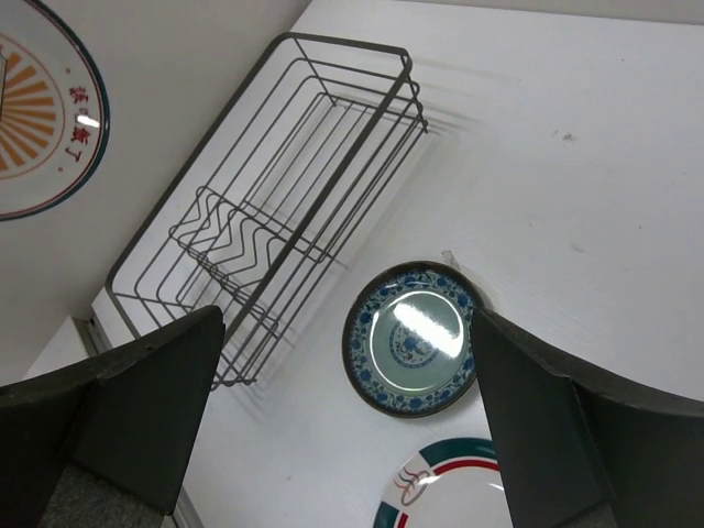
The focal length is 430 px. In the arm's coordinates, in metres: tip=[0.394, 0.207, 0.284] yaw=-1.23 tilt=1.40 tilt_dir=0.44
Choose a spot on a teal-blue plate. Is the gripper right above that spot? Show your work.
Teal-blue plate: at (416, 338)
Where the gripper would land: (515, 420)
Error right in the picture ≈ -0.081 m
Error up in the picture ≈ 0.081 m
Picture right, in the arm's axes = (cos(yaw), sin(yaw)) = (cos(-1.23), sin(-1.23)) = (0.334, -0.942)
Picture up, in the arm's axes = (-sin(yaw), cos(yaw)) = (0.942, 0.334)
Move = error right × picture right + error up × picture up = -0.081 × (0.334, -0.942) + 0.081 × (0.942, 0.334) = (0.049, 0.103) m
New position = tip + move = (0.394, 0.207) + (0.049, 0.103) = (0.443, 0.310) m
Length of the move = √(0.049² + 0.103²) = 0.114 m
Lined up (within 0.02 m)? 0.114 ≥ 0.02, so no
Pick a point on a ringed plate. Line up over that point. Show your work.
Ringed plate: at (440, 497)
Where the gripper would land: (515, 420)
Error right in the picture ≈ -0.067 m
Error up in the picture ≈ -0.057 m
Picture right, in the arm's axes = (cos(yaw), sin(yaw)) = (cos(-1.23), sin(-1.23)) = (0.334, -0.942)
Picture up, in the arm's axes = (-sin(yaw), cos(yaw)) = (0.942, 0.334)
Move = error right × picture right + error up × picture up = -0.067 × (0.334, -0.942) + (-0.057) × (0.942, 0.334) = (-0.076, 0.044) m
New position = tip + move = (0.394, 0.207) + (-0.076, 0.044) = (0.318, 0.251) m
Length of the move = √((-0.076)² + 0.044²) = 0.088 m
Already lined up (within 0.02 m)? 0.088 ≥ 0.02, so no
